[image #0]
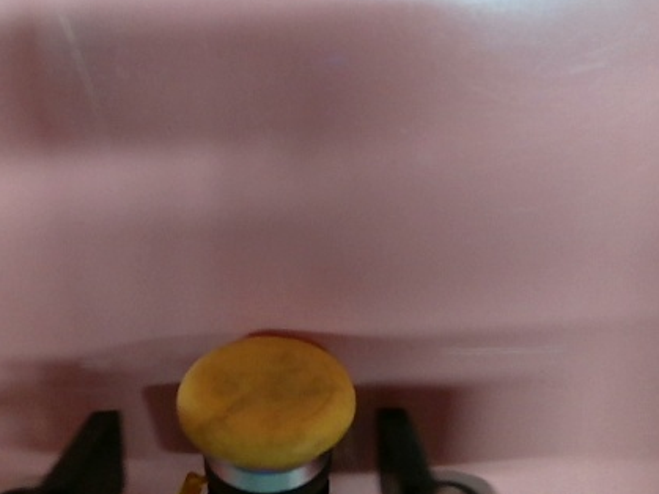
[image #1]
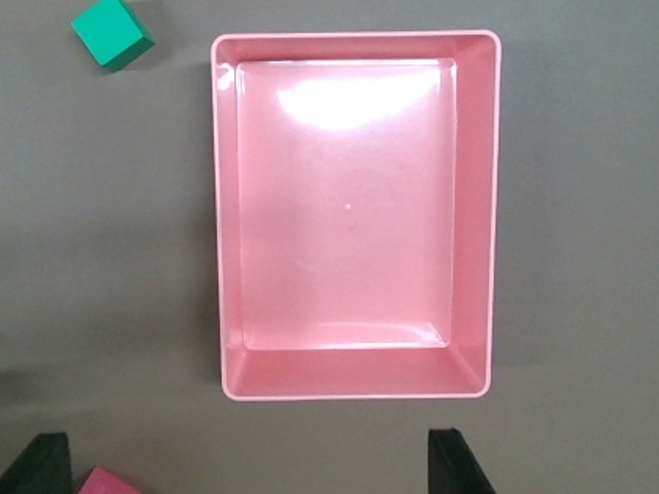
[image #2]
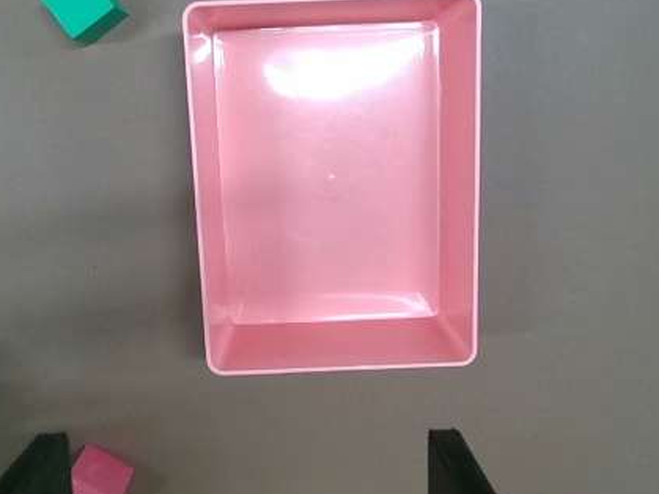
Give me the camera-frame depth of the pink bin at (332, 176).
24.1 in.
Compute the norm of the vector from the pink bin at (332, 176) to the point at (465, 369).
9.9 in.
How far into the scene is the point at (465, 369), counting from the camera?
26.4 in.
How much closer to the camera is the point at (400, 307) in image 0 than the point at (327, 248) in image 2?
18.9 in.
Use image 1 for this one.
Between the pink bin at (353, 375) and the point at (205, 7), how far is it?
15.3 in.
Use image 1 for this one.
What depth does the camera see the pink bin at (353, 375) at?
23.6 in.
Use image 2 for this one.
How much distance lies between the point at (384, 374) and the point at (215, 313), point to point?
8.0 in.
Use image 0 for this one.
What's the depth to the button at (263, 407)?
5.3 in.
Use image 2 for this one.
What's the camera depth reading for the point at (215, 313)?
22.9 in.
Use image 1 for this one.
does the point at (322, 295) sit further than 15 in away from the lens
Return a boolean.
True
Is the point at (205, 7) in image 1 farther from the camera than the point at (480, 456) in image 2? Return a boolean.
False
